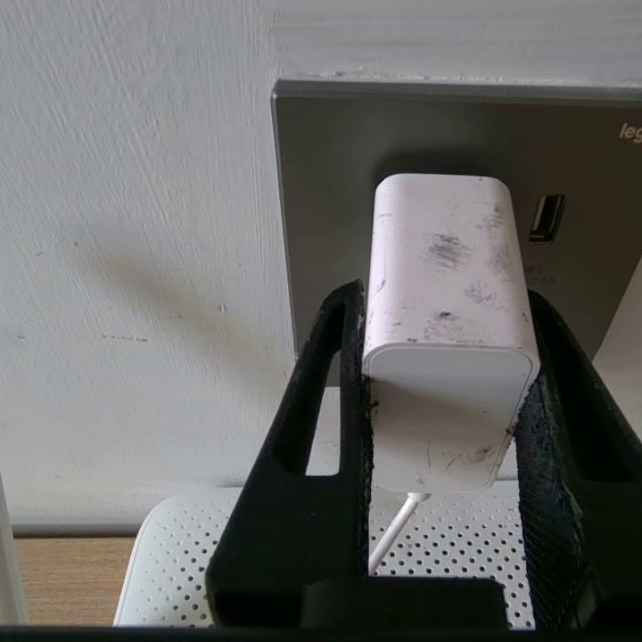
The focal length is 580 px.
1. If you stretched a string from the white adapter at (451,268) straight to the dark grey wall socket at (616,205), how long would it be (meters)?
around 0.051 m
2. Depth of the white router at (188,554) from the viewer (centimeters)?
around 20.1 cm
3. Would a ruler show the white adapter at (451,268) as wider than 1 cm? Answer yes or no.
yes
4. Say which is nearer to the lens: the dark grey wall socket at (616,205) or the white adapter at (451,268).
the white adapter
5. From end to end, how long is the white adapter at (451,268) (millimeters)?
around 68 mm
